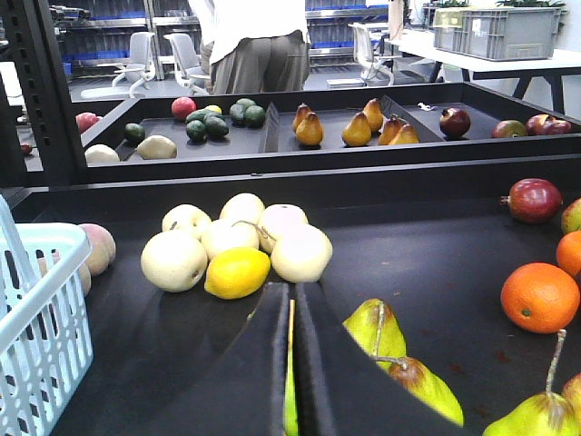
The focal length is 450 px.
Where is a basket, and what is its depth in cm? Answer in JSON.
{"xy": [34, 394], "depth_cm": 37.9}
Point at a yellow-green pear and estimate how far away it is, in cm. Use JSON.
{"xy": [374, 326], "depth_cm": 42.7}
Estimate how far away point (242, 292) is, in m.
0.59
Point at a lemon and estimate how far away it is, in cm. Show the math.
Pixel: (239, 270)
Edges: (206, 273), (268, 273)
Span in the image = 268 - 206 = 62 px
Actual span ≈ 8.1 cm
Distance from the camera = focal length × actual span / span in the image = 450 × 8.1 / 62 = 58.8 cm
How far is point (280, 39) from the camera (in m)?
1.81
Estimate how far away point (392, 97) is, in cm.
161.4
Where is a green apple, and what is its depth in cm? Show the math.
Pixel: (174, 258)
Edges: (151, 238), (196, 283)
Span in the image = √((196 - 151)² + (283 - 238)²) = 64 px
Actual span ≈ 8.6 cm
Distance from the camera = focal length × actual span / span in the image = 450 × 8.6 / 64 = 60.5 cm
